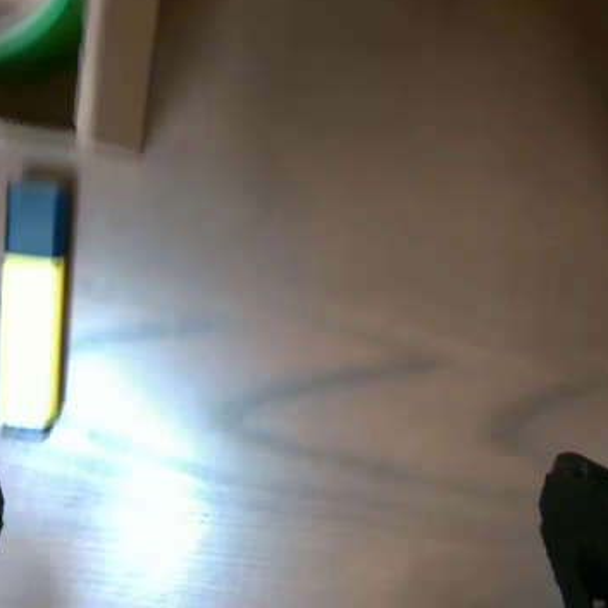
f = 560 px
distance, fingertips to the green tape roll near <23, 38>: 7 inches.
